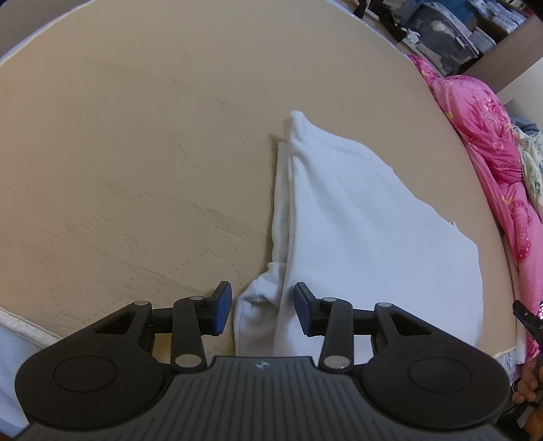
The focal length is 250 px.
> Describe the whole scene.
A pale, folded piece of fabric lies on a broad tan surface that looks like a bed. A black two-fingered gripper reaches in from the bottom of the view, close to the fabric. Bright pink patterned cloth hangs or lies along the right side, with some clutter in the top right corner.
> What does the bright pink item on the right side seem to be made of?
Patterned fabric
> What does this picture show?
It shows a black gripper near a pale folded cloth on a wide tan surface, with pink patterned fabric off to the right.
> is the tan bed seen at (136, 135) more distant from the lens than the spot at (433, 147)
no
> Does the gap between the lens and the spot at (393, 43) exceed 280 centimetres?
no
